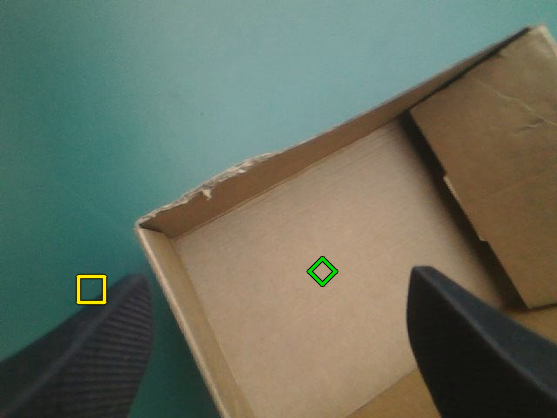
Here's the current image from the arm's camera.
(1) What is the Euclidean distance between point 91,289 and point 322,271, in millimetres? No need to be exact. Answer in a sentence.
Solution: Measured point to point, point 91,289 and point 322,271 are 157 millimetres apart.
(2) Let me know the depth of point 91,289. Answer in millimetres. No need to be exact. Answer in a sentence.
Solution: Point 91,289 has a depth from the camera of 293 millimetres.
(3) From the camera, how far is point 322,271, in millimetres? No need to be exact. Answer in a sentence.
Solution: The depth of point 322,271 is 301 millimetres.
